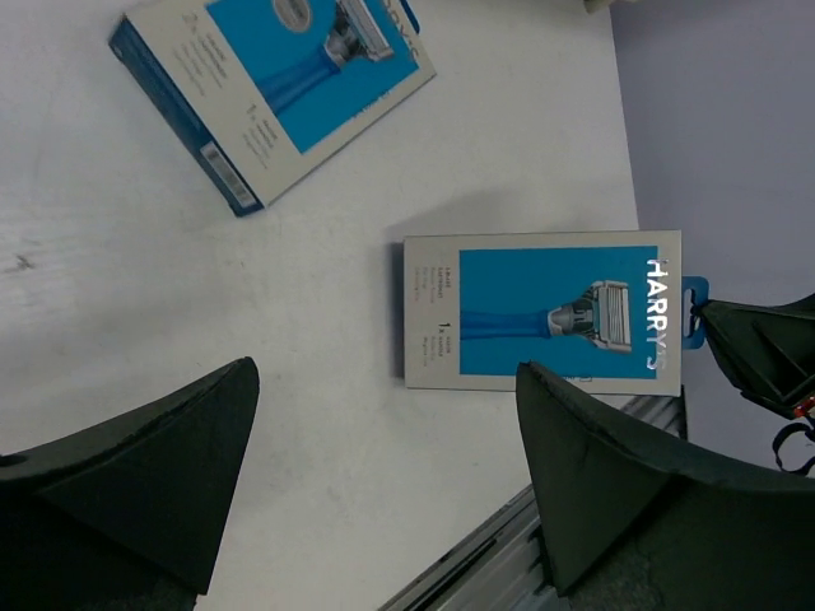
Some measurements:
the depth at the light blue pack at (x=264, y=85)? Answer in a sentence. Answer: From the lens, the light blue pack at (x=264, y=85) is about 283 mm away.
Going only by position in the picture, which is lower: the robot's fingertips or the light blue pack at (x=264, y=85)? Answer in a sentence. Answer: The robot's fingertips are lower in the picture.
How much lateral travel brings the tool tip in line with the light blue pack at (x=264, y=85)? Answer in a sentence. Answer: The left-right offset of the light blue pack at (x=264, y=85) with respect to the end effector is 78 mm left.
